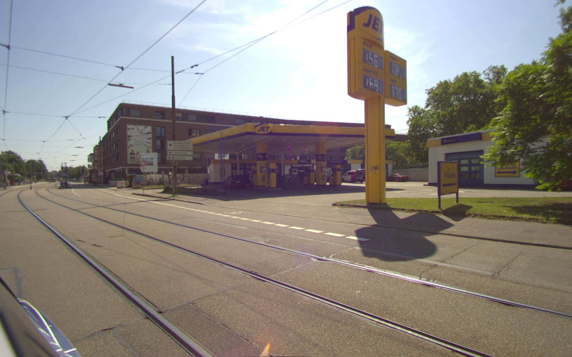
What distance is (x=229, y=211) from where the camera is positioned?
48.0 feet

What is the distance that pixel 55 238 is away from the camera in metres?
7.85

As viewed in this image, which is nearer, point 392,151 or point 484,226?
point 484,226

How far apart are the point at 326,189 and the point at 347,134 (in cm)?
535

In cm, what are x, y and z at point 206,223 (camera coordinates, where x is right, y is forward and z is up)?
(-246, 977, -149)

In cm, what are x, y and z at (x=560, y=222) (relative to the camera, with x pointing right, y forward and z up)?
(743, 791, -118)

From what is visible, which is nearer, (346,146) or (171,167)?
(346,146)

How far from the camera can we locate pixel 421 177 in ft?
152

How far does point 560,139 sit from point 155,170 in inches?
1876

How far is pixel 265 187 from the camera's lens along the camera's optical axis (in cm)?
3045

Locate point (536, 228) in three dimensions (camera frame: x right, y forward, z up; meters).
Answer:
(6.44, 7.52, -1.27)

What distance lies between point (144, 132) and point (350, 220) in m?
66.0

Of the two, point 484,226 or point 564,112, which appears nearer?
point 484,226

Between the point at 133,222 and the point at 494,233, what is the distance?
36.0 ft

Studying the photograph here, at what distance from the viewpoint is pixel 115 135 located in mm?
69601

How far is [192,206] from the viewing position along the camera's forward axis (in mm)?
17222

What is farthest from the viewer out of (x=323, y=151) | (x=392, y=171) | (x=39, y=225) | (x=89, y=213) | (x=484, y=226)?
(x=392, y=171)

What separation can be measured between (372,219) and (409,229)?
6.29 feet

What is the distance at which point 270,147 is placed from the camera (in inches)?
1373

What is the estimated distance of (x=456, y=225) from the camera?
8416 millimetres

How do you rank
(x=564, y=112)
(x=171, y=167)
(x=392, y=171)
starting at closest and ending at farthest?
(x=564, y=112) < (x=392, y=171) < (x=171, y=167)

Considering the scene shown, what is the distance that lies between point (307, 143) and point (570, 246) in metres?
26.5

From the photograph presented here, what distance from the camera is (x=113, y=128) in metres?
74.1
